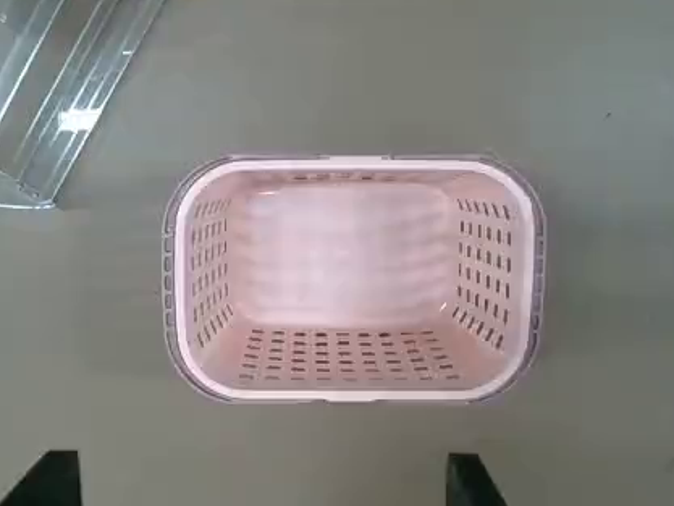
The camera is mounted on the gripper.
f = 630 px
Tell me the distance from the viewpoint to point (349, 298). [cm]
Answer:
Depth: 67.1 cm.
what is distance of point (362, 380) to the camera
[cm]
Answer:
Its depth is about 54.2 cm.
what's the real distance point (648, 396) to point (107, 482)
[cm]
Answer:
I'd say 61.3 cm.
